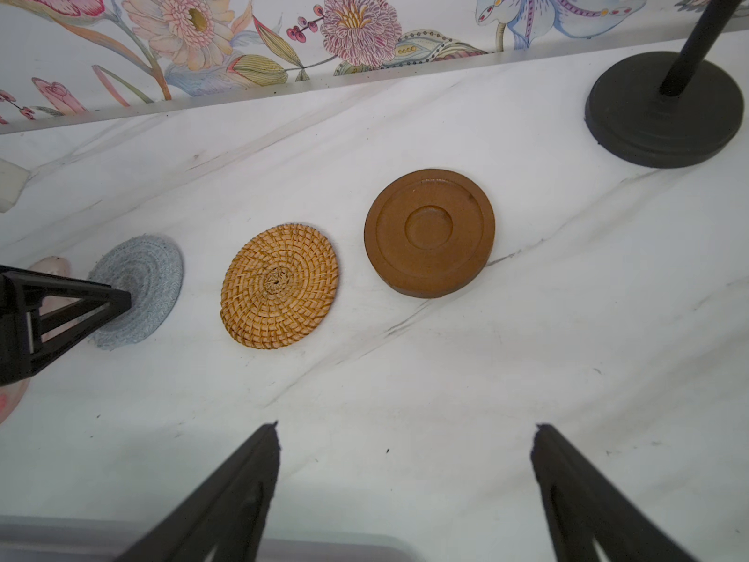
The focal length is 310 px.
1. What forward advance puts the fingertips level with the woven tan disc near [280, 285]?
The forward offset of the woven tan disc near [280, 285] from the gripper's fingertips along the approach axis is 17.1 centimetres.
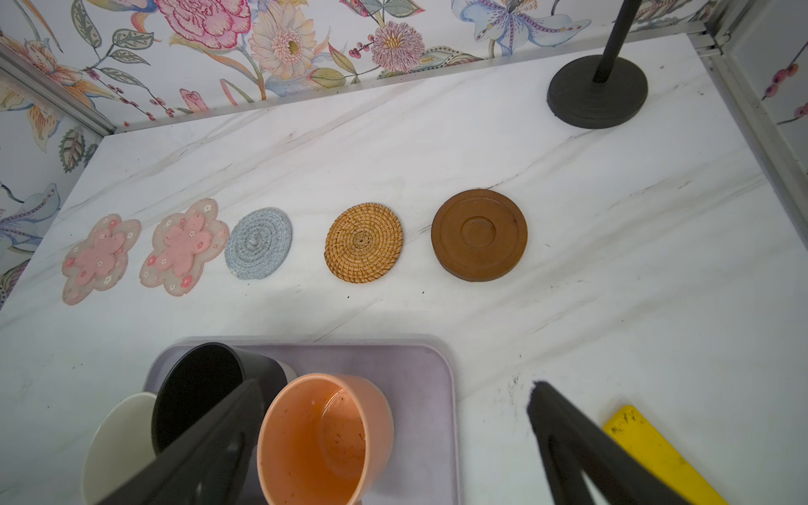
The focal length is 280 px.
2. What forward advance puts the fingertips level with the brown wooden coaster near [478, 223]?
The forward offset of the brown wooden coaster near [478, 223] from the gripper's fingertips along the approach axis is 25.2 centimetres.
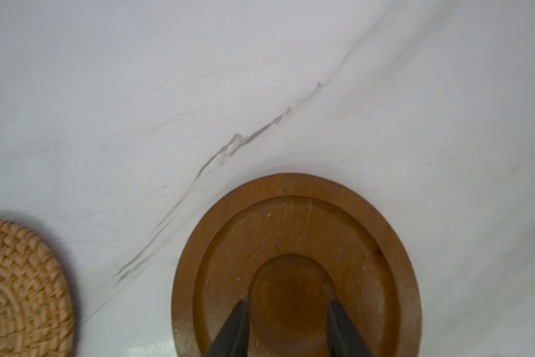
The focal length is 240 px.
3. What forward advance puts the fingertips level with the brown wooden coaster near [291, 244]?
The forward offset of the brown wooden coaster near [291, 244] from the gripper's fingertips along the approach axis is 2.3 centimetres.
